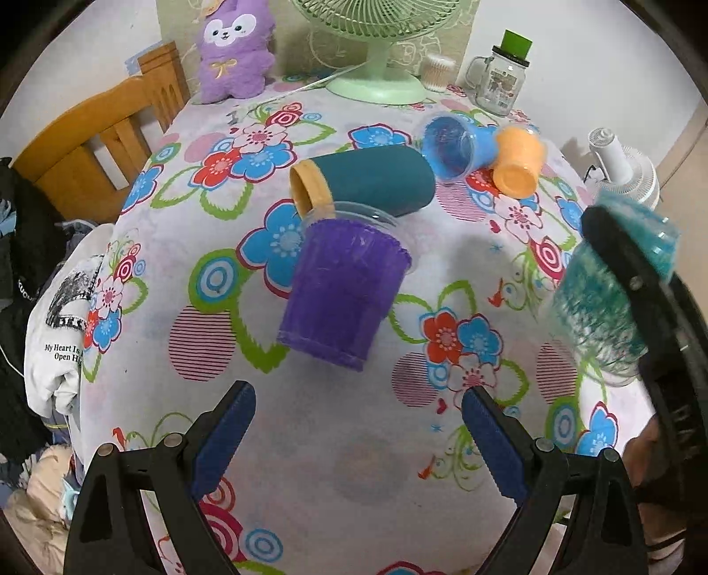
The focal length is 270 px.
From where this photo was taken, how far away is the orange cup seen at (x=518, y=162)? Answer in a sentence.
I'd say 0.221 m.

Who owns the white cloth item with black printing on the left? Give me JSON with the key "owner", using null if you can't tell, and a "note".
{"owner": null, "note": "The photo doesn't show who it belongs to."}

Straight-line distance, the purple cup seen at (x=341, y=288) to the spot at (x=471, y=142)? Tell me briefly.
Somewhere around 0.198 m.

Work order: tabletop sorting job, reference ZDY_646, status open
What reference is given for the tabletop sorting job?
The reference for the tabletop sorting job is ZDY_646.

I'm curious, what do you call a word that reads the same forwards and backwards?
A palindrome

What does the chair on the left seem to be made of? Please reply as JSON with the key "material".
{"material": "wood"}

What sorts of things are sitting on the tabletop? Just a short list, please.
Cups, a fan, a plush toy, a jar

Which is closer to the camera if you compare the dark teal cup seen at (x=372, y=182) and the blue cup seen at (x=456, y=144)? Answer in a sentence.
The dark teal cup is the nearer one.

